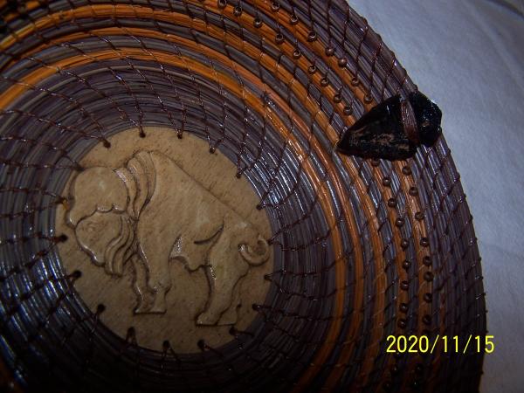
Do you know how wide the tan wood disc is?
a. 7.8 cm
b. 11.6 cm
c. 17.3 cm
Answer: a. 7.8 cm
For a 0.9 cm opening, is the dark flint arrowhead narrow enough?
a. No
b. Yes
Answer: a. No
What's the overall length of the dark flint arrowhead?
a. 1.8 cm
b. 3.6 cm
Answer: b. 3.6 cm
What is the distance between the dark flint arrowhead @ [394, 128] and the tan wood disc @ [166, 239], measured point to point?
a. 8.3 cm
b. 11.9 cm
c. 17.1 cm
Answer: a. 8.3 cm
